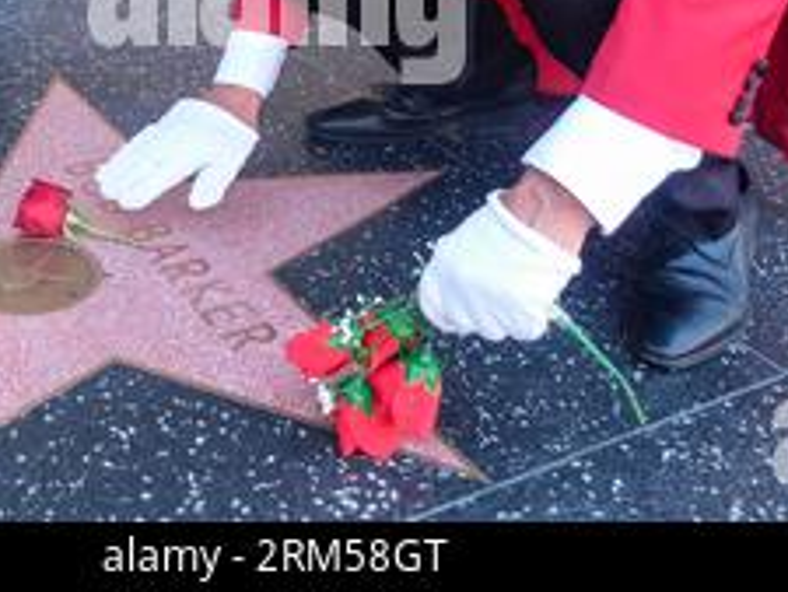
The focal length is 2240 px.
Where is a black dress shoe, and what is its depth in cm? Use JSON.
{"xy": [418, 113], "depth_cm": 259.9}
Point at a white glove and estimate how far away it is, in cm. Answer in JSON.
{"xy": [180, 159], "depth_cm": 228.7}
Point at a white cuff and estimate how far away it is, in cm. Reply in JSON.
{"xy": [607, 159], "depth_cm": 192.2}
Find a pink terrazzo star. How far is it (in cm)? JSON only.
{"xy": [47, 355], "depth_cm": 211.2}
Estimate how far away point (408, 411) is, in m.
1.937
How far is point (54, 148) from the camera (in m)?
2.543
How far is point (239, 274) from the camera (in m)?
2.262
